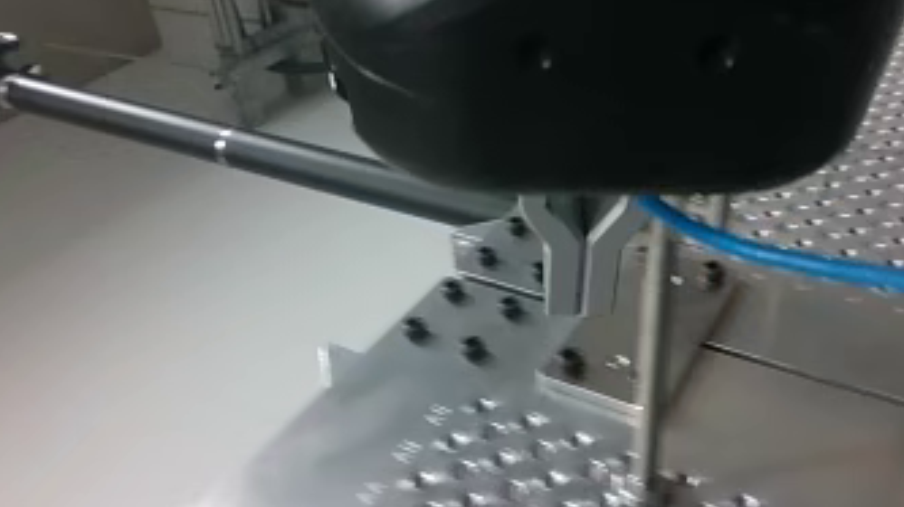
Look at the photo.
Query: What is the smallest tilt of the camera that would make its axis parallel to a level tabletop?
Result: 34 degrees.
